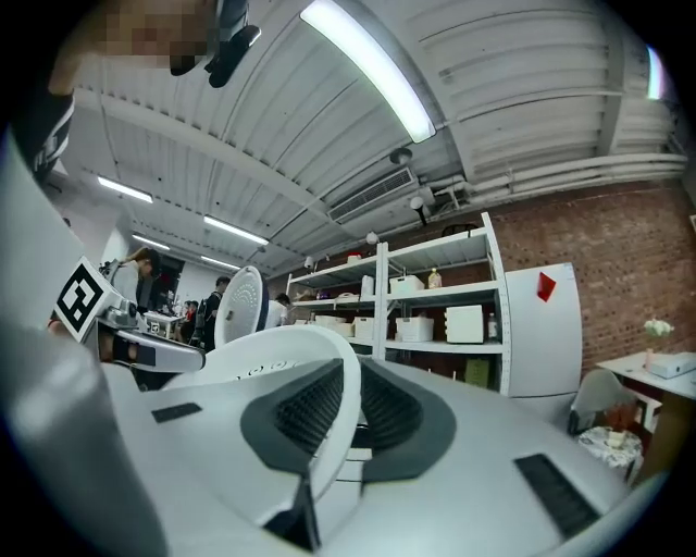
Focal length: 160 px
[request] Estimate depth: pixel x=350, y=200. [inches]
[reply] Depth: 76.6 in.
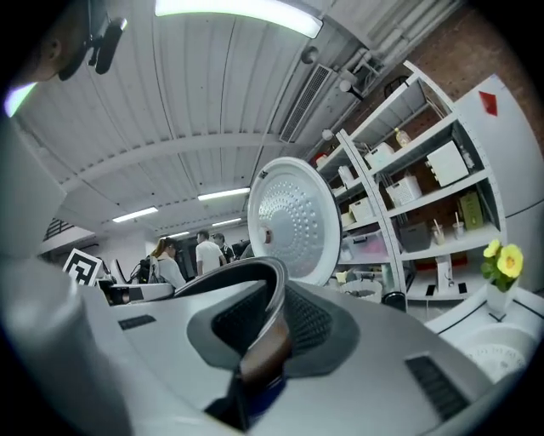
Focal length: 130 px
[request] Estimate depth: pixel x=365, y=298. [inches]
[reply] Depth: 32.9 in.
